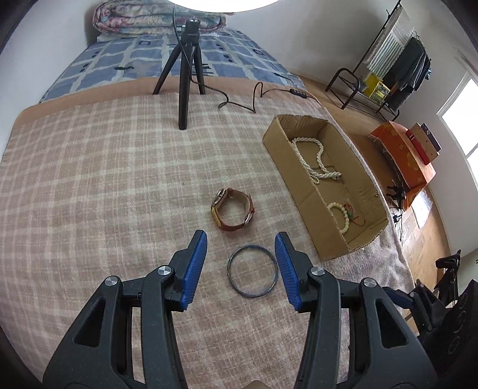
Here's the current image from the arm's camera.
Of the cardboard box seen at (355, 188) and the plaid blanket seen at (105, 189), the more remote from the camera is the cardboard box.
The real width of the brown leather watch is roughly 5cm.
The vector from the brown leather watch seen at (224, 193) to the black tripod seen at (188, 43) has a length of 26cm.
